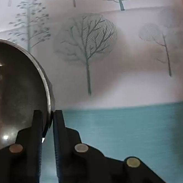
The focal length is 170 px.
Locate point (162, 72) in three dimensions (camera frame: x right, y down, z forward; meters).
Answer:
(0.102, -0.023, 0.223)

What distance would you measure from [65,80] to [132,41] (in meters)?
0.112

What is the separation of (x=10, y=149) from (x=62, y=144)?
0.090 feet

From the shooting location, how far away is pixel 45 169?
22.7 cm

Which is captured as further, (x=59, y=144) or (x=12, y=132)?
(x=12, y=132)

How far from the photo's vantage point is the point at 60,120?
0.348ft

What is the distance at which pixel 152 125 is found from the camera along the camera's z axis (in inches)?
8.55

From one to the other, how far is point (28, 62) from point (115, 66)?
13.2 cm

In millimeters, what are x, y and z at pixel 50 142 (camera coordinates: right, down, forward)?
(-56, 75, 233)

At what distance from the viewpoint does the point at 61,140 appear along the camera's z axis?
3.51 inches

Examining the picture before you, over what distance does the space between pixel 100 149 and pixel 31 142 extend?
15.2cm

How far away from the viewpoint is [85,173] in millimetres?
71

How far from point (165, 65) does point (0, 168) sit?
0.228m

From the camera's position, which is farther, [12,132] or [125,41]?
[125,41]

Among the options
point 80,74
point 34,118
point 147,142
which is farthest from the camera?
point 80,74

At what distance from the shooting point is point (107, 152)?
220 mm

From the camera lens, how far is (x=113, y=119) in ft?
0.738

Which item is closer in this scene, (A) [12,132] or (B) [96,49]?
(A) [12,132]

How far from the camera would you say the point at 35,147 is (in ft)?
0.272

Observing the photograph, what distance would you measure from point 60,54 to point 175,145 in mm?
215

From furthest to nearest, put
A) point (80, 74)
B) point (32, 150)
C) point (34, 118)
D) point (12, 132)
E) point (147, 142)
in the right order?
point (80, 74)
point (147, 142)
point (12, 132)
point (34, 118)
point (32, 150)

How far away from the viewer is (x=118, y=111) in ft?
0.740

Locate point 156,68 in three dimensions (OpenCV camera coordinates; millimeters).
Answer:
(92, -29, 225)
